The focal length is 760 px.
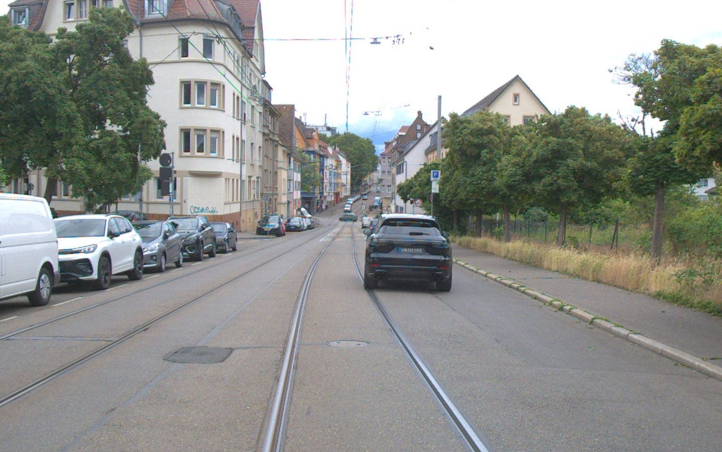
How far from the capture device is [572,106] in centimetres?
2527

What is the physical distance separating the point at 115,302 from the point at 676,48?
13.7 m

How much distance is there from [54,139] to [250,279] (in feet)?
48.9

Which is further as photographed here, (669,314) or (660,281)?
(660,281)

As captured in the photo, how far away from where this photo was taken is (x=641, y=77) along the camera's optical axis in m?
16.9

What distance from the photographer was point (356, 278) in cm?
1938

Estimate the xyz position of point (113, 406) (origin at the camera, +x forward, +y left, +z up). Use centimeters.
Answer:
(643, 207, -144)

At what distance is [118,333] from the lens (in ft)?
32.7

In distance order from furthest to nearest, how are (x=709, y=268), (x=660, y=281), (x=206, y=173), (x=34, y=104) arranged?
(x=206, y=173) > (x=34, y=104) > (x=660, y=281) > (x=709, y=268)

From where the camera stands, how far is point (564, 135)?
2515 centimetres

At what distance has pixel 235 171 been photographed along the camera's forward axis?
62.2 metres

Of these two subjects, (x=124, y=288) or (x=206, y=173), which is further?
(x=206, y=173)

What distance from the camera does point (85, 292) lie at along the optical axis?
16.6 metres

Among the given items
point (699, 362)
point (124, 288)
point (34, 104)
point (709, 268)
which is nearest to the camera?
point (699, 362)

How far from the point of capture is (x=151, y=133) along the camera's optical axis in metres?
28.4

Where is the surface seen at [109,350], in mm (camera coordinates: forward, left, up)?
(9066, 2965, -1397)

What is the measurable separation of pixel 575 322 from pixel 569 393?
5872 millimetres

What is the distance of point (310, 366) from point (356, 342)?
1.54 meters

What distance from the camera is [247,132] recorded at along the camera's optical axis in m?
68.7

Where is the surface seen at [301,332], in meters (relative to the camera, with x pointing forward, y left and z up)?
(10.89, 0.86, -1.45)

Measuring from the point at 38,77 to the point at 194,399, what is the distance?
22871 mm

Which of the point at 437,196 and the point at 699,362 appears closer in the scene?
the point at 699,362

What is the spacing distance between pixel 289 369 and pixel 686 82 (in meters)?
12.0
